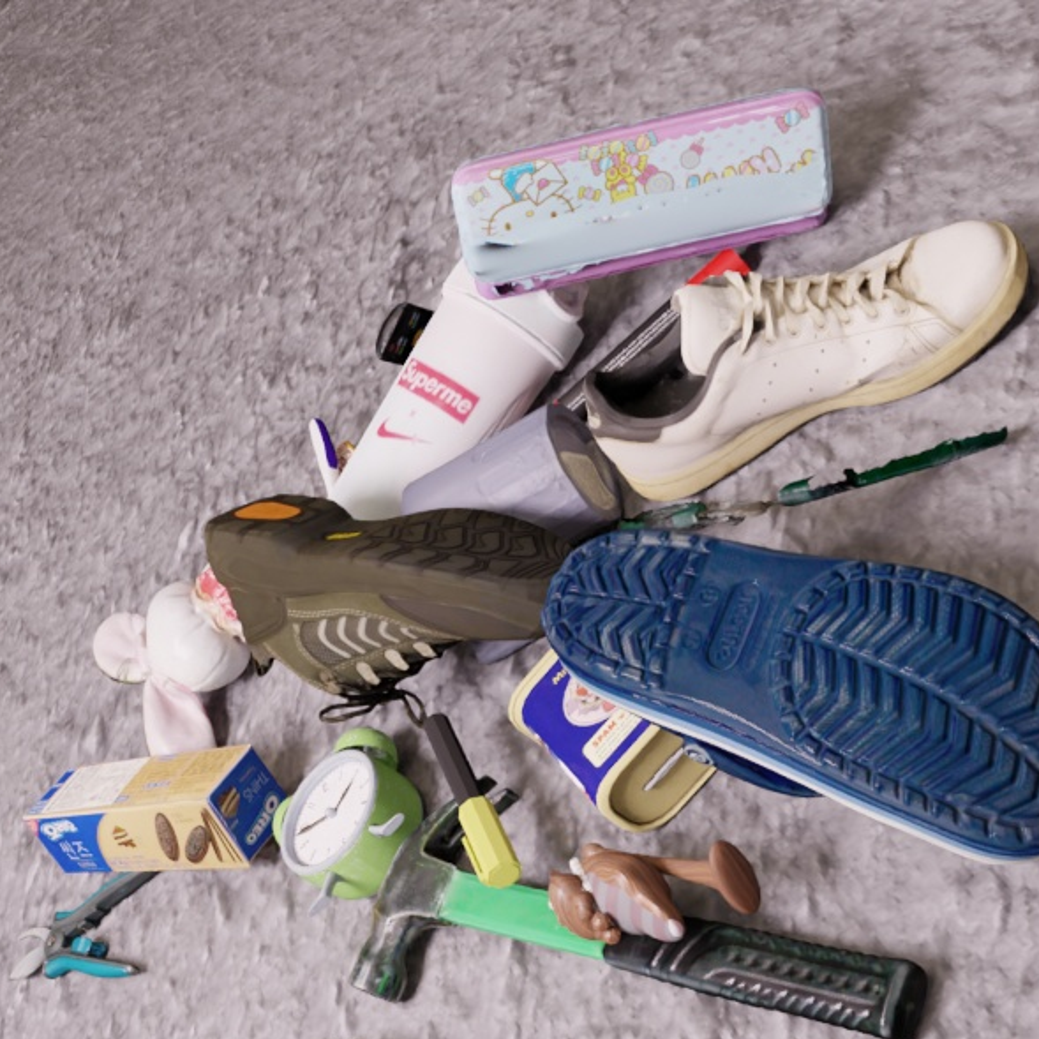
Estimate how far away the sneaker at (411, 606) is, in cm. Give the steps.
Edge pixels: (204, 532), (565, 560)
Real size parallel to the image plane ~ 20.4 cm
Apparent size = sqrt((565 - 204)**2 + (560 - 532)**2) = 362 px
Focal length ~ 1620 px
Distance = focal length * real size / apparent size = 1620 * 20.4 / 362 = 91.3 cm
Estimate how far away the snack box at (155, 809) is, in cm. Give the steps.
Edge pixels: (34, 830), (287, 795)
Real size parallel to the image plane ~ 16.9 cm
Apparent size = sqrt((287 - 34)**2 + (830 - 795)**2) = 255 px
Distance = focal length * real size / apparent size = 1620 * 16.9 / 255 = 107.4 cm
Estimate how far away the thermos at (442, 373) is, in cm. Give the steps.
Edge pixels: (328, 497), (584, 290)
Real size parallel to the image plane ~ 21.2 cm
Apparent size = sqrt((584 - 328)**2 + (497 - 290)**2) = 329 px
Distance = focal length * real size / apparent size = 1620 * 21.2 / 329 = 104.4 cm
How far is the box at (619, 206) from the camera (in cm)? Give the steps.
Edge pixels: (458, 239), (830, 155)
Real size parallel to the image plane ~ 22.1 cm
Apparent size = sqrt((830 - 458)**2 + (239 - 155)**2) = 381 px
Distance = focal length * real size / apparent size = 1620 * 22.1 / 381 = 94.0 cm
